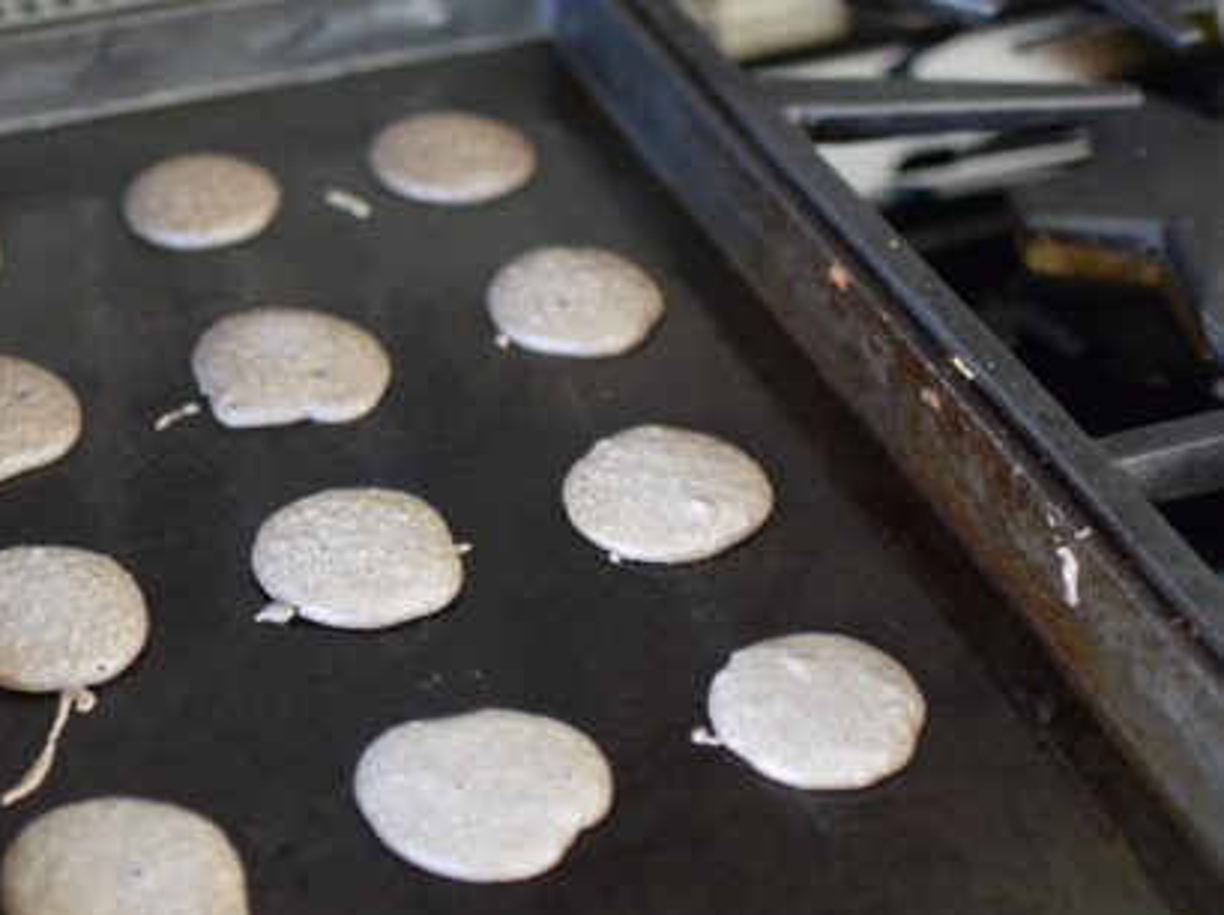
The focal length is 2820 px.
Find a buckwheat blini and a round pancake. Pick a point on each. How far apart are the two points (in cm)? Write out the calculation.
Buckwheat blini: pixel (43, 629), depth ≈ 70.8 cm
Round pancake: pixel (483, 793), depth ≈ 67.4 cm
Gap across the image ≈ 11.5 cm
Depth gap = 70.8 − 67.4 = 3.4 cm
Distance = √(gap across the image² + depth gap²) = √(11.5² + 3.4²) = 12.0 cm
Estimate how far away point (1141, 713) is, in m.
0.672
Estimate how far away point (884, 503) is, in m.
0.745
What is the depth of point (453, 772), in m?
0.678
